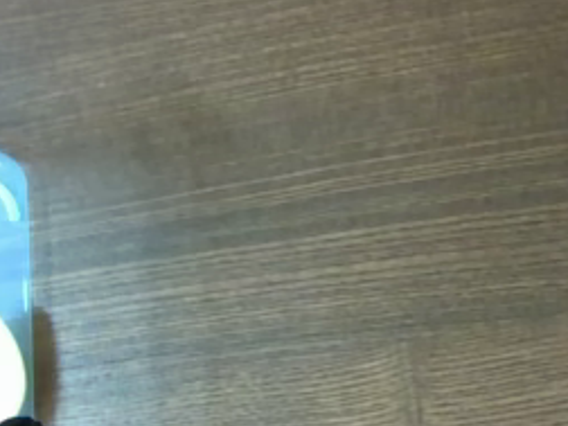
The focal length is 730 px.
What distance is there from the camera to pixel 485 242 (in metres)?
0.261

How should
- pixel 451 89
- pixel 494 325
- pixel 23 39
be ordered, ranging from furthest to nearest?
pixel 23 39 → pixel 451 89 → pixel 494 325

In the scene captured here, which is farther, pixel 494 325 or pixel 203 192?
pixel 203 192

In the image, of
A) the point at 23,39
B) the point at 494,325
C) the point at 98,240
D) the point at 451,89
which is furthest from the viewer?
the point at 23,39

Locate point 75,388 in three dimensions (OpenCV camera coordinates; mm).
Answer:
(-77, 66, 294)

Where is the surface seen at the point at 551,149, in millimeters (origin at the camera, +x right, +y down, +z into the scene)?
(100, -23, 261)

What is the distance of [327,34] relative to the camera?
0.297 metres

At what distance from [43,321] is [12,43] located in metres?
0.123

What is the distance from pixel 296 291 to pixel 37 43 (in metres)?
0.161

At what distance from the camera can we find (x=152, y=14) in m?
0.322

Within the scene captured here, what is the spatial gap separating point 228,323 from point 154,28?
13.0 cm

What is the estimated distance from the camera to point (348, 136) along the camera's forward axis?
28.5 centimetres

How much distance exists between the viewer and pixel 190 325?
0.286m

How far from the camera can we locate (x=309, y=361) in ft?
0.885

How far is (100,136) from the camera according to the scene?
0.316 metres

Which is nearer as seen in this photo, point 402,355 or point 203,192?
point 402,355

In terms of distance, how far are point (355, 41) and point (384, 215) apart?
0.073 meters

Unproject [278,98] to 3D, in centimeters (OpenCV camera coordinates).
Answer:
(-0.1, -4.6, 29.7)

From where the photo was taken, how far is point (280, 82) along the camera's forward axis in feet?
0.978

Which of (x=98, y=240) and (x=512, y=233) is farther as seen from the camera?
(x=98, y=240)

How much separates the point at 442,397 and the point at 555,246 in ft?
0.220

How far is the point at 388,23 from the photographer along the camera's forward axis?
29.1 cm

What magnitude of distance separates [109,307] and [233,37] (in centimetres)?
11.9
